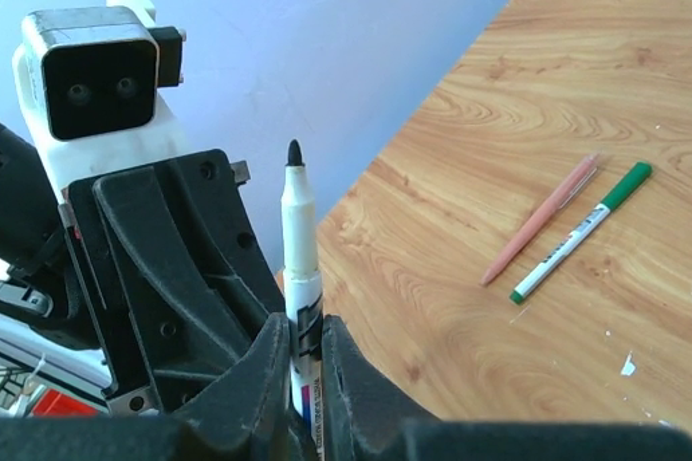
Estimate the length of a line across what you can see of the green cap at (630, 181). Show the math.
Real size ≈ 4.2 cm
Opposite edges: (606, 206), (648, 164)
Apparent size = √((648 - 606)² + (206 - 164)²) = 59 px
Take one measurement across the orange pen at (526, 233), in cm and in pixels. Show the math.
Real size ≈ 14.1 cm
Opposite edges: (480, 283), (597, 157)
Apparent size = √((597 - 480)² + (283 - 157)²) = 172 px
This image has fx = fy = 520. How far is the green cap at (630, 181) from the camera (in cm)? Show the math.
Distance = focal length × real size / apparent size = 520 × 4.2 / 59 = 37.0 cm
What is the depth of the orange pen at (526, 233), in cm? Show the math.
Distance = focal length × real size / apparent size = 520 × 14.1 / 172 = 42.6 cm
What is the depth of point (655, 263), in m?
0.349
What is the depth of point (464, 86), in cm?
66.9
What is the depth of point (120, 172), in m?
0.187
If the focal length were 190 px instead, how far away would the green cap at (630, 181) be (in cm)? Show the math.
Distance = focal length × real size / apparent size = 190 × 4.2 / 59 = 13.5 cm
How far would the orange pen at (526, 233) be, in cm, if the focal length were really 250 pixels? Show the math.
Distance = focal length × real size / apparent size = 250 × 14.1 / 172 = 20.5 cm
